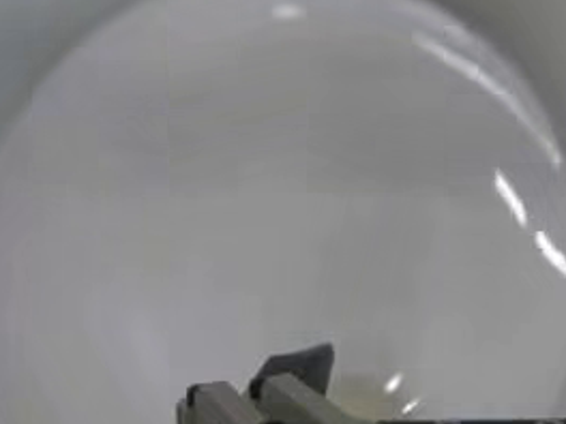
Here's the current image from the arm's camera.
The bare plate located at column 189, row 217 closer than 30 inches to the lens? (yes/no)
yes
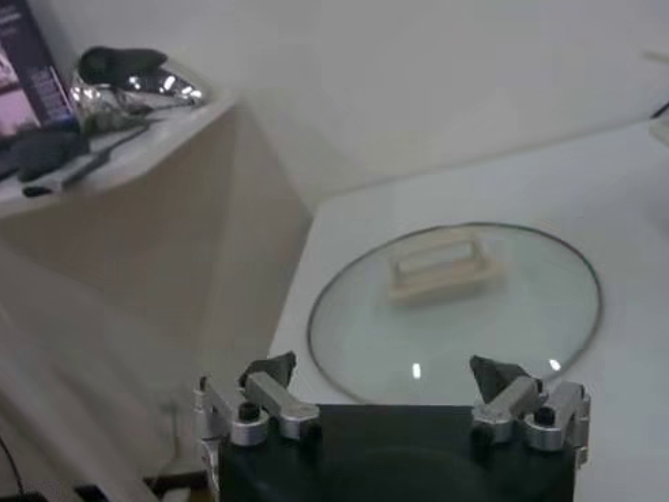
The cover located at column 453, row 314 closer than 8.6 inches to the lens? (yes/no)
no
